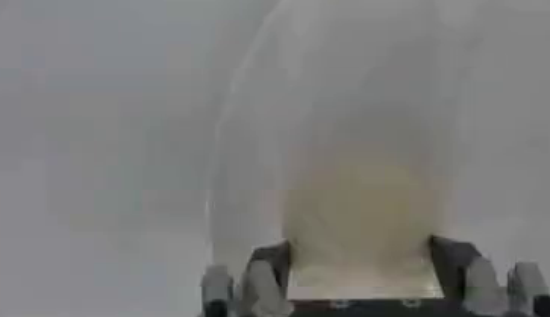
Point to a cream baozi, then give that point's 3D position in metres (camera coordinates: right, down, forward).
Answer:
[359, 205], at (0.043, 0.023, 0.243)

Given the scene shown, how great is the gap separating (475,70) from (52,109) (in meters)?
0.216

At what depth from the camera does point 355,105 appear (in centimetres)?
23.7

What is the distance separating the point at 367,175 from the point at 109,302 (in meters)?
0.152

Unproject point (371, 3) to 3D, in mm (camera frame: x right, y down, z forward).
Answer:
(45, -71, 222)

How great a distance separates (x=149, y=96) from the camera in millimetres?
262

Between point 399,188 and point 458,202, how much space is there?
0.031 meters

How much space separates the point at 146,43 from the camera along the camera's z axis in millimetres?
260

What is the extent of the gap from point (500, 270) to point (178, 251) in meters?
0.166

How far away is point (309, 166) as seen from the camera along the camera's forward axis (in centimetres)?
24.2

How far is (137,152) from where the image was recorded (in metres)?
0.266

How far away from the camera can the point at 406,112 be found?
0.776 ft

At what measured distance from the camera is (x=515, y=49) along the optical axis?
0.733ft

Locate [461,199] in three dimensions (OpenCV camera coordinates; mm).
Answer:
(94, 21, 239)

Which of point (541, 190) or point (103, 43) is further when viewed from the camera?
point (103, 43)

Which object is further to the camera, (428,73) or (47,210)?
(47,210)

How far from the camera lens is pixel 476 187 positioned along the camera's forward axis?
0.780 feet

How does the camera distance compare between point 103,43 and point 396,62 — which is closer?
point 396,62
